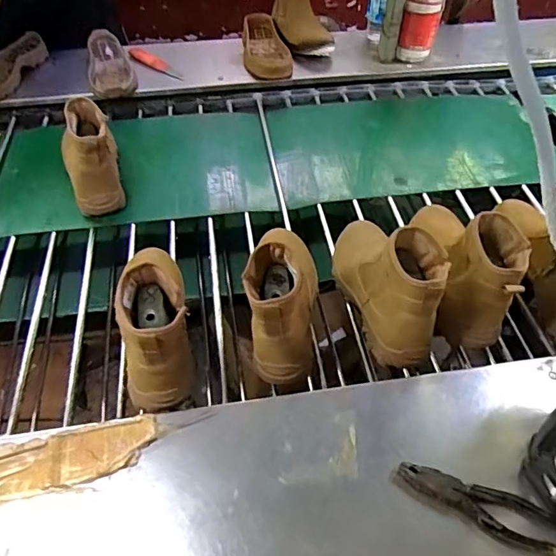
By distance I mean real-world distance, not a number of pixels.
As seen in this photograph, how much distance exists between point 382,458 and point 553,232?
0.380m

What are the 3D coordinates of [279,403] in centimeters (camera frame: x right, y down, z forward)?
(0.2, 16.4, 64.9)

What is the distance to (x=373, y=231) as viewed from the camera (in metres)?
0.810

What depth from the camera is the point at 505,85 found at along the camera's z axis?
134.9cm

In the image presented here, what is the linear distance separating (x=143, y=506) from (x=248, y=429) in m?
0.149

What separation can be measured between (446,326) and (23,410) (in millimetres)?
844

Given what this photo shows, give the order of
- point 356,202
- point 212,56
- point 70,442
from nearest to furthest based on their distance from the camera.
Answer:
point 70,442 → point 356,202 → point 212,56

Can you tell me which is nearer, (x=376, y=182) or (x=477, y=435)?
(x=477, y=435)

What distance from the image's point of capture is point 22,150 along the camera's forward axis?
3.685 ft

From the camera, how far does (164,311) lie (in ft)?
2.108

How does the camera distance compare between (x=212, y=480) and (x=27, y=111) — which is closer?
(x=212, y=480)

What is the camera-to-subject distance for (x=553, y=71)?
143.7 centimetres

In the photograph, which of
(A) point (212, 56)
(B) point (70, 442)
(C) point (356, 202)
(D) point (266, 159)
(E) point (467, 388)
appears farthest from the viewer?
(A) point (212, 56)

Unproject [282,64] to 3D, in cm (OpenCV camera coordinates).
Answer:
(1.3, -57.0, 132.3)

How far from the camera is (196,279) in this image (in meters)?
1.368

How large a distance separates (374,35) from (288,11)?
0.833 feet

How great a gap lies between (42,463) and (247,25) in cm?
125.0

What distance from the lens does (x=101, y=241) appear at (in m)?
1.327

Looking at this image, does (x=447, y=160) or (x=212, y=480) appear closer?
(x=212, y=480)

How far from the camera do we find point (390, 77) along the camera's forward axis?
52.83 inches

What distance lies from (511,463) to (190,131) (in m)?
0.937

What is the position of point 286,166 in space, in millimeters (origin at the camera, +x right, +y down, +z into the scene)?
(19, -245, 1087)

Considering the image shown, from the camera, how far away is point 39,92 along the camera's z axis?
129.2 cm
